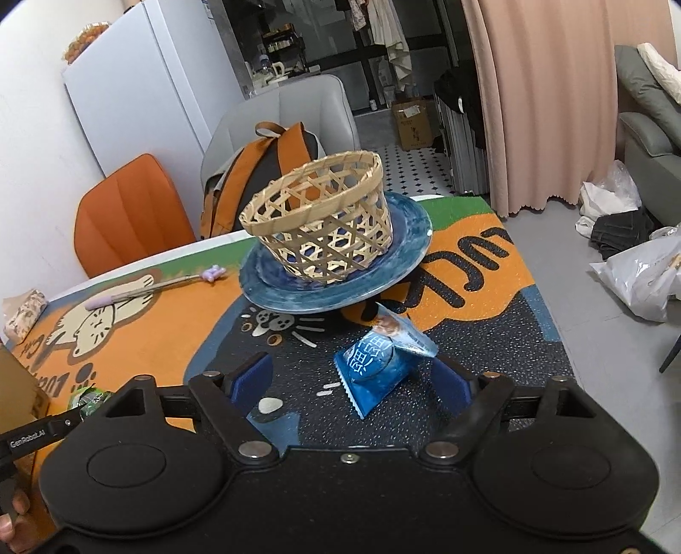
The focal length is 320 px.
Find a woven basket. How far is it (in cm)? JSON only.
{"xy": [322, 218], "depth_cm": 19.1}
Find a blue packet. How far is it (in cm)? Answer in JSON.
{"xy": [384, 356], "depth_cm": 16.1}
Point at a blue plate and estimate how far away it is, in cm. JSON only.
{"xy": [268, 285], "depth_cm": 23.9}
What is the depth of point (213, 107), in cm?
91.6
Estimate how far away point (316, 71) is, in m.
2.481
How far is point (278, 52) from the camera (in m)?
2.296
